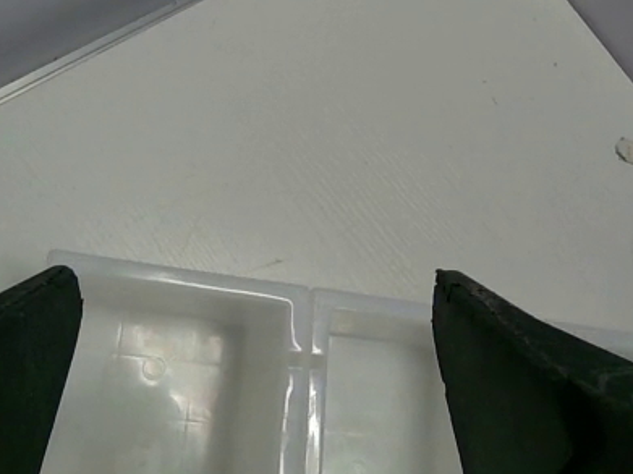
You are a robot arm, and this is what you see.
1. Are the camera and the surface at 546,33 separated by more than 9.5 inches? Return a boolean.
true
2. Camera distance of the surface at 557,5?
approx. 20.6 inches
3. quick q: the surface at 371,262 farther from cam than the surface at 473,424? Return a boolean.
true
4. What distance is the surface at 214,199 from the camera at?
approx. 15.0 inches
